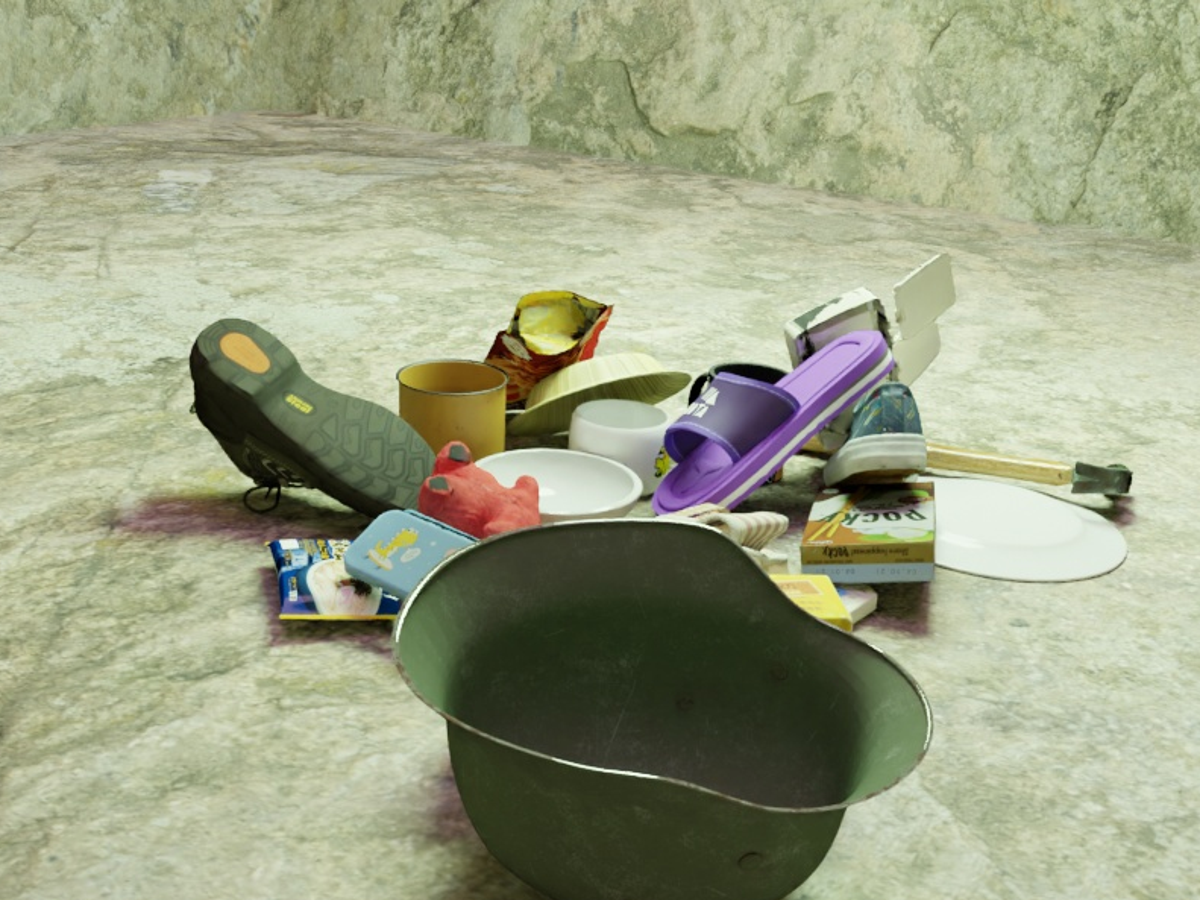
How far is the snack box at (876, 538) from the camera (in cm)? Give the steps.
Opposite edges: (802, 533), (936, 533)
Real size across the line of sight: about 11.0 cm
Apparent size = 936 - 802 = 134 px
Focal length: about 1390 px
Depth = focal length * real size / apparent size = 1390 * 11.0 / 134 = 114.1 cm
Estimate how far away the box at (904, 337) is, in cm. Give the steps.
Opposite edges: (791, 363), (956, 296)
Real size across the line of sight: about 17.2 cm
Apparent size = sqrt((956 - 791)^2 + (363 - 296)^2) = 178 px
Depth = focal length * real size / apparent size = 1390 * 17.2 / 178 = 134.3 cm
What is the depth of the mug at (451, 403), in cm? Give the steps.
Opposite edges: (397, 408), (505, 408)
Real size across the line of sight: about 10.0 cm
Apparent size = 505 - 397 = 108 px
Depth = focal length * real size / apparent size = 1390 * 10.0 / 108 = 128.7 cm
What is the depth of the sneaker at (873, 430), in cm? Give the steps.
Opposite edges: (882, 383), (882, 482)
Real size across the line of sight: about 8.9 cm
Apparent size = 482 - 383 = 99 px
Depth = focal length * real size / apparent size = 1390 * 8.9 / 99 = 125.0 cm
